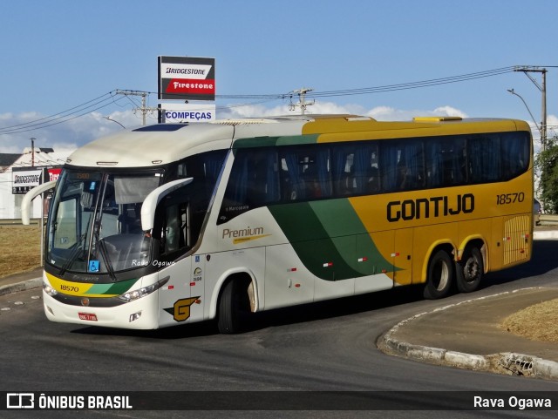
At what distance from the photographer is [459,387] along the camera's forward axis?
11.2 metres

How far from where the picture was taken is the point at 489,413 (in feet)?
31.8

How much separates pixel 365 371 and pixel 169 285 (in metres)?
3.80

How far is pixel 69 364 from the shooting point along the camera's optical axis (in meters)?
12.8

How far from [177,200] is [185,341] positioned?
213 centimetres

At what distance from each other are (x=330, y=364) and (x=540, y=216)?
42885mm

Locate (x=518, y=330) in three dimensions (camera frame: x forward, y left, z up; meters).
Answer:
(15.02, -3.56, -1.80)

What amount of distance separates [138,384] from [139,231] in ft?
12.8

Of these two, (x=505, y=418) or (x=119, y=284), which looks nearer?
(x=505, y=418)

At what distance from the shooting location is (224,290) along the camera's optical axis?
15984mm

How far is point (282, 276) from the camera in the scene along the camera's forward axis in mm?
16984

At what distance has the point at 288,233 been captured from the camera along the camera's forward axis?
1708 cm

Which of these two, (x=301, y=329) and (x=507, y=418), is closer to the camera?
(x=507, y=418)

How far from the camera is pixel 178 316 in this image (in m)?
15.2

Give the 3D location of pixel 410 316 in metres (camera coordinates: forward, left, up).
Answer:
(18.08, -2.35, -1.92)

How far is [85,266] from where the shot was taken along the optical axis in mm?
15008

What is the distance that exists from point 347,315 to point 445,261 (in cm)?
327

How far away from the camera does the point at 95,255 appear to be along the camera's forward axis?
1492 centimetres

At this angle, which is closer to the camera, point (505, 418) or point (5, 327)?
point (505, 418)

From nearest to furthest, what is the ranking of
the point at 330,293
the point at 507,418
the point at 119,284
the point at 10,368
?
the point at 507,418, the point at 10,368, the point at 119,284, the point at 330,293

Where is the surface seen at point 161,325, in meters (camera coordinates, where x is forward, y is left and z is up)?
(14.96, 1.74, -1.72)

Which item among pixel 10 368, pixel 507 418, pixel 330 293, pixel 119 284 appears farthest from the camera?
pixel 330 293

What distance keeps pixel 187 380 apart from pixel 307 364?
2.02 m
